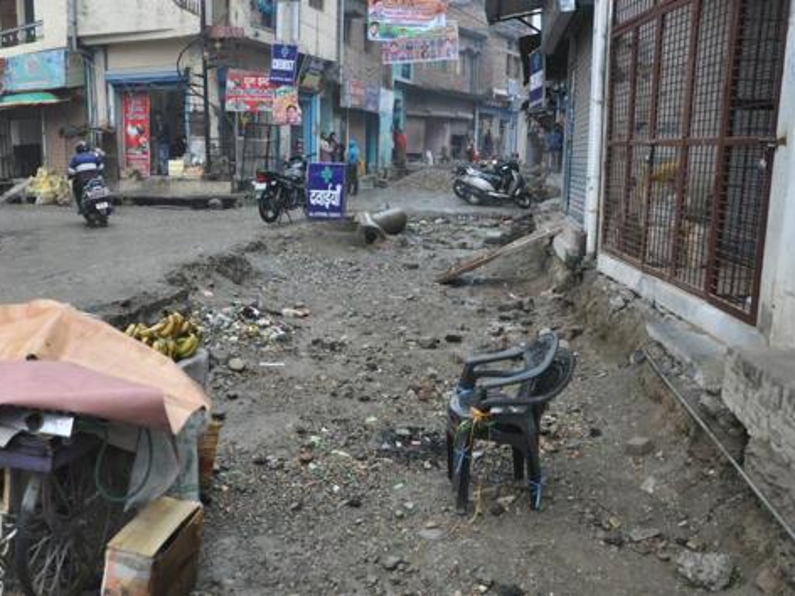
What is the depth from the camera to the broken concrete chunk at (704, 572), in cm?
344.7
